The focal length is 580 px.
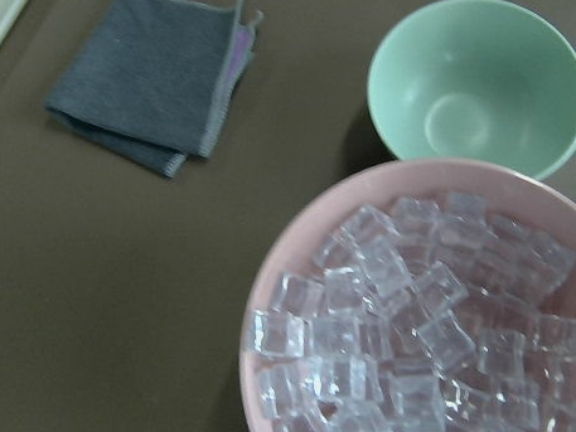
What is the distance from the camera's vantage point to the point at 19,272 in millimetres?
407

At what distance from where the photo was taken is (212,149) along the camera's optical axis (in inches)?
16.37

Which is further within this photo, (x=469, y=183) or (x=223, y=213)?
(x=223, y=213)

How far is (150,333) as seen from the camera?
386mm

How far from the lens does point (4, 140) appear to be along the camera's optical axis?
1.429 ft

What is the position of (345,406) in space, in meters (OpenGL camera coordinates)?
(0.030, -0.097, -0.298)

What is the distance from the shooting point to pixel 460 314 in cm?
32.3

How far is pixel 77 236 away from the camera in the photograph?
40.9 cm

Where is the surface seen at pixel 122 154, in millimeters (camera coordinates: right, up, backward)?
(-117, 44, -420)

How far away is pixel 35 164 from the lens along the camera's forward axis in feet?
1.40

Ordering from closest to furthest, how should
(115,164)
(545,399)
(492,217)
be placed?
1. (545,399)
2. (492,217)
3. (115,164)

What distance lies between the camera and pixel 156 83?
16.60 inches

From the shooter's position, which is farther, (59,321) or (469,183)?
(59,321)

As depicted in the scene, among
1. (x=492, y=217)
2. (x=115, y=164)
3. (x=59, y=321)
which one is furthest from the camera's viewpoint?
(x=115, y=164)

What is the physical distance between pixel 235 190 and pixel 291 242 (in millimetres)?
118

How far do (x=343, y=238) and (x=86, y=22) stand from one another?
28.3 cm

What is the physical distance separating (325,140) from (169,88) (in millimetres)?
119

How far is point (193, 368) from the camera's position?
14.82 inches

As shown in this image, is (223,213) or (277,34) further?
(277,34)

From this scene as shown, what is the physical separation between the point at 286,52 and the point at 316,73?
0.095 feet

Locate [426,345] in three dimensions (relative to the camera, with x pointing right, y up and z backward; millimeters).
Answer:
(75, -70, -313)

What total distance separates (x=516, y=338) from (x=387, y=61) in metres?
0.19

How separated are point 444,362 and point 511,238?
75mm
